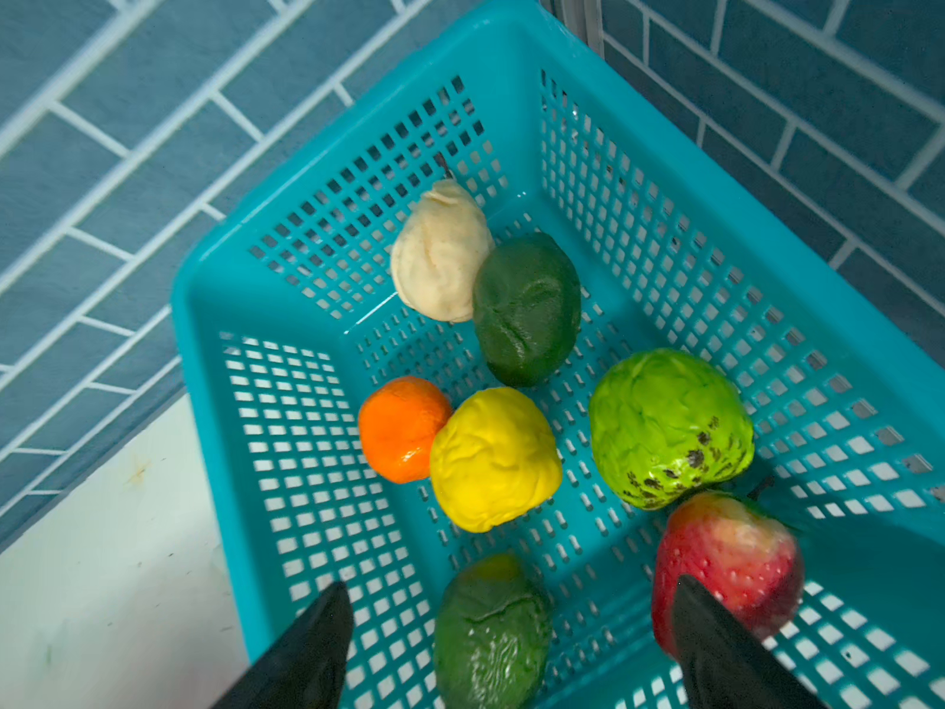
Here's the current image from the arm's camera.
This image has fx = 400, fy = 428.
Pushing the teal basket near (850, 344) rightward: does that bring it nearer the image centre? Answer: no
Looking from the bottom of the picture upward, is the yellow fruit near (493, 457) seen later than the dark green fruit near (528, 307)? Answer: no
If objects were handed over in order from the top of the image to the bottom, which of the yellow fruit near (493, 457) or the dark green fruit near (528, 307) would be handed over last? Answer: the yellow fruit
